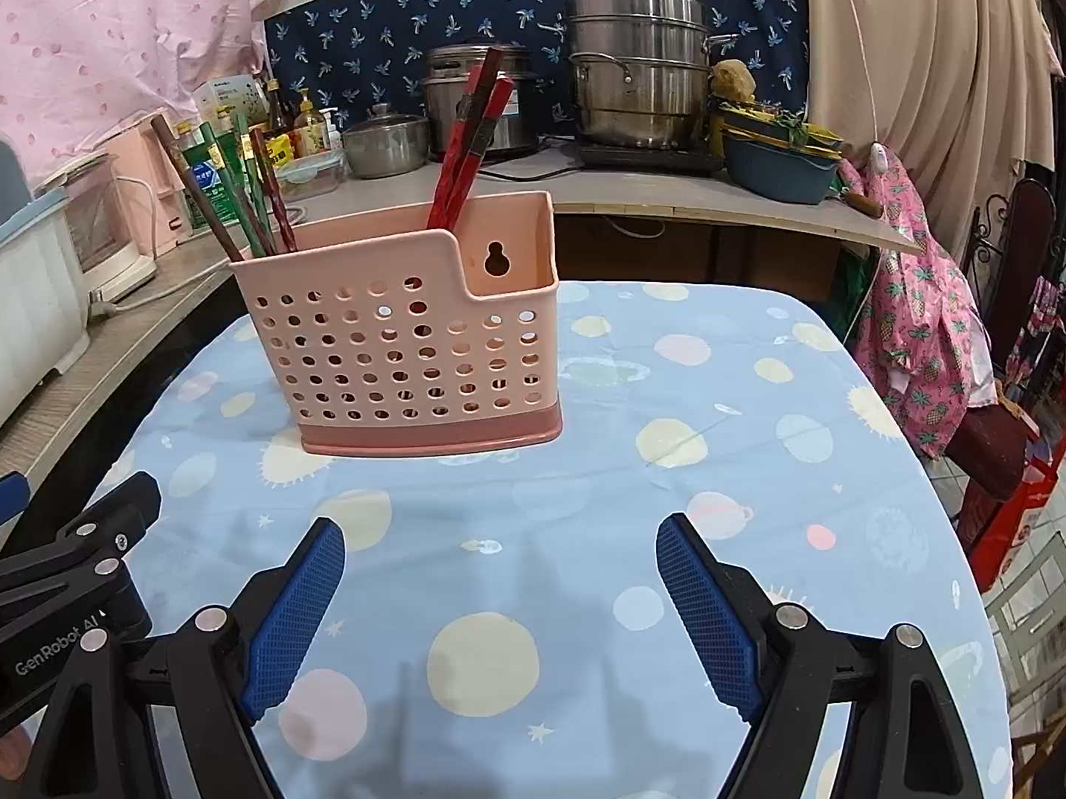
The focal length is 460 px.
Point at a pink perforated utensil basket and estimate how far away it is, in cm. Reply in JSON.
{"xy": [405, 338], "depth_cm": 24.7}
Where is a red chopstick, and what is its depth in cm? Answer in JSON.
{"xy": [503, 86], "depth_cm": 16.8}
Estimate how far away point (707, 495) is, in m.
0.249
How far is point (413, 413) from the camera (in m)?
0.285
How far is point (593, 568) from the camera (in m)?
0.224
